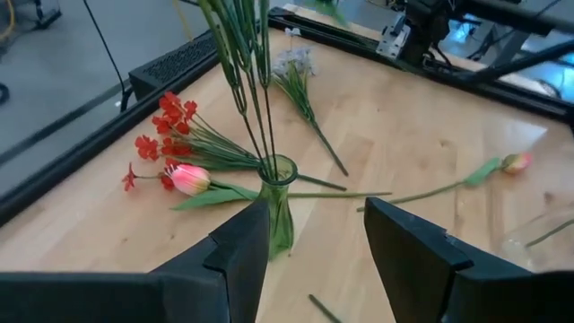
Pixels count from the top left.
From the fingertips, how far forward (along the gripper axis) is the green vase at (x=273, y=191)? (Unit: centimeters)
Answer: 15 centimeters
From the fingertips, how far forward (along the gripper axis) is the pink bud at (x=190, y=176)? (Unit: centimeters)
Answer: 23 centimeters
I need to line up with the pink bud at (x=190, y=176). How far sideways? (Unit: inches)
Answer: Left: 5 inches
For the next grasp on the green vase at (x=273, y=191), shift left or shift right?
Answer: Left
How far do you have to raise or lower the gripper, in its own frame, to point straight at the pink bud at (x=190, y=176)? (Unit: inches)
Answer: Down: 3 inches
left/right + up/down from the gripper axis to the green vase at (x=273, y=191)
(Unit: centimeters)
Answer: Left: 2 centimeters, down: 6 centimeters
